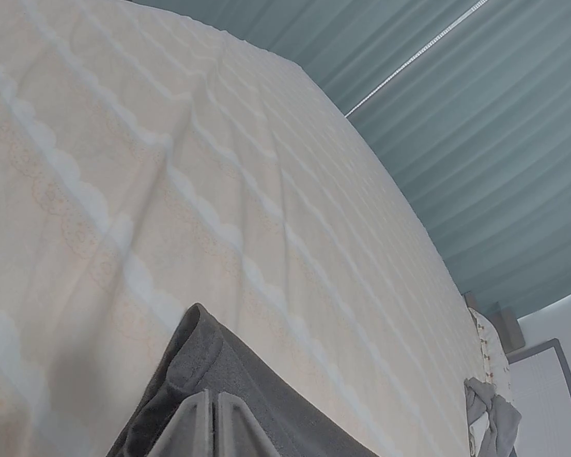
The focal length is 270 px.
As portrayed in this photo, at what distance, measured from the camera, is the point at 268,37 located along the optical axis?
135.7 centimetres

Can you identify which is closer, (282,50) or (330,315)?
(330,315)

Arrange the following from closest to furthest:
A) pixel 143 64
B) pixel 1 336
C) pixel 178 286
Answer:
1. pixel 1 336
2. pixel 178 286
3. pixel 143 64

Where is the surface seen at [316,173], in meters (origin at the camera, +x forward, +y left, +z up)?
(0.403, -0.047, 0.081)

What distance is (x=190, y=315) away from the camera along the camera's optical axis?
13.1 centimetres

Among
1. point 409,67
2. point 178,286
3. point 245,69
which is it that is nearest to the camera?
point 178,286

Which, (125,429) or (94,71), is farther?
(94,71)

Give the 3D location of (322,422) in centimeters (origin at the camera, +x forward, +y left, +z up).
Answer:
(15.4, -3.1, -12.6)

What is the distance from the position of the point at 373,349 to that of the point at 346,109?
4.555 feet

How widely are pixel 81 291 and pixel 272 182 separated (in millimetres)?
217

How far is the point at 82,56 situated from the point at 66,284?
0.214 m

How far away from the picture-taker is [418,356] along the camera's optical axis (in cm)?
37.4

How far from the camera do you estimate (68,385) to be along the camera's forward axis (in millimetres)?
69

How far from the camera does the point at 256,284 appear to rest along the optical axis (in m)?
0.184

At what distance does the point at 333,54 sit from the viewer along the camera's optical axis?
1312mm

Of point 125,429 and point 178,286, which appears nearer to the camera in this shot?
point 125,429

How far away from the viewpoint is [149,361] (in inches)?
4.00

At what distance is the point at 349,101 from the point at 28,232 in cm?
153.5

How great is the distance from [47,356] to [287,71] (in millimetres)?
943

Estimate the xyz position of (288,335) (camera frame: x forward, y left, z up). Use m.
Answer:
(0.183, -0.004, -0.075)

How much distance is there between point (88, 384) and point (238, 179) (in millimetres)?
194

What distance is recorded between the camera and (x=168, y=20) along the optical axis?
0.371 meters

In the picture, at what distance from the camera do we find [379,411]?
0.747ft
